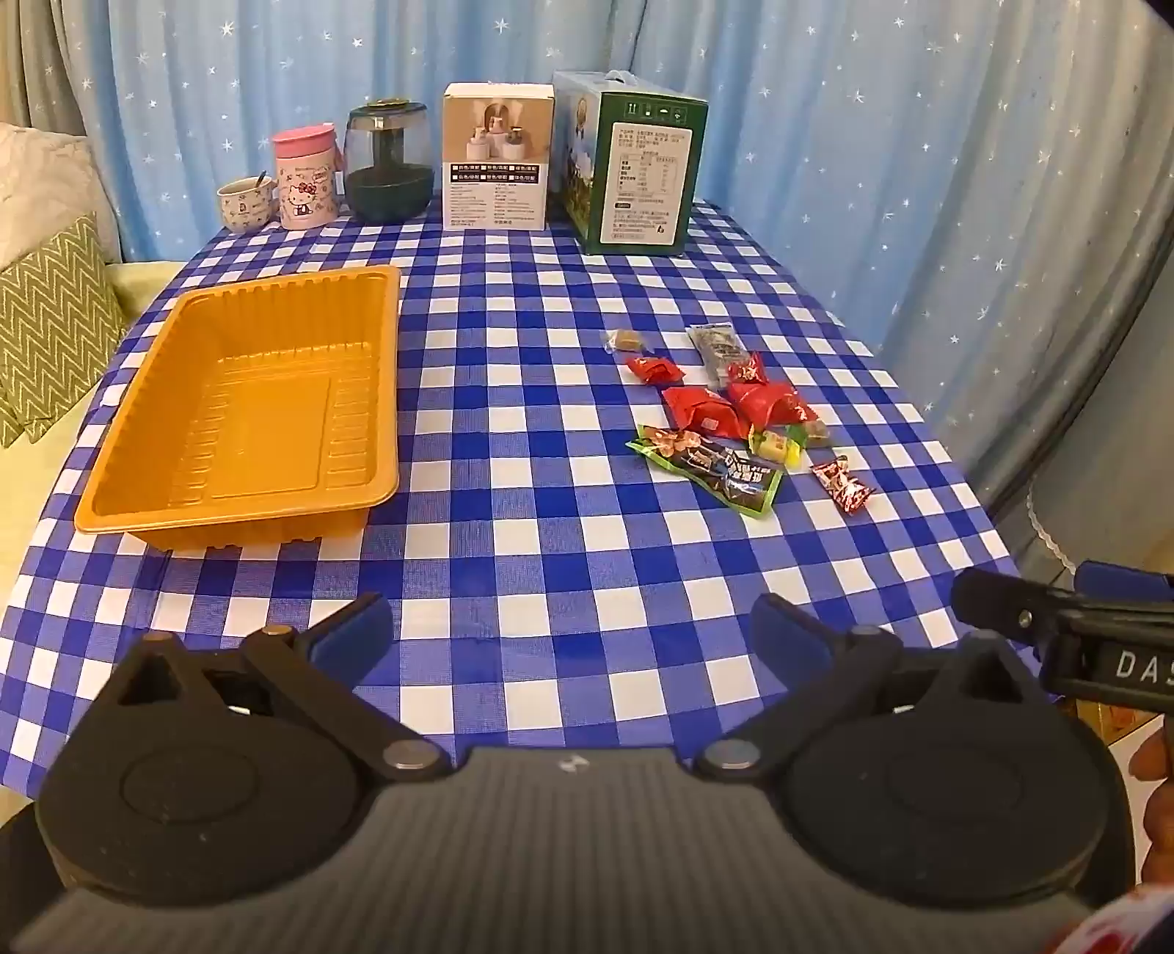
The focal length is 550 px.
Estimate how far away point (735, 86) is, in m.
0.732
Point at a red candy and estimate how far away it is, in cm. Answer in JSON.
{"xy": [850, 494], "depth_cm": 37.5}
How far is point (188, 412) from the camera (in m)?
0.367
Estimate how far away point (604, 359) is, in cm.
47.8
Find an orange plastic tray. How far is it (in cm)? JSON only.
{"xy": [254, 425], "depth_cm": 38.0}
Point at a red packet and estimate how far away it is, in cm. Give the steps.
Position in the image: (698, 409)
Opposite edges: (666, 402), (743, 419)
Size in the image = sqrt((743 - 666)**2 + (419 - 402)**2) = 79 px
Actual size ~ 6.3 cm
Depth = focal length * actual size / size in the image = 550 * 6.3 / 79 = 43.9 cm
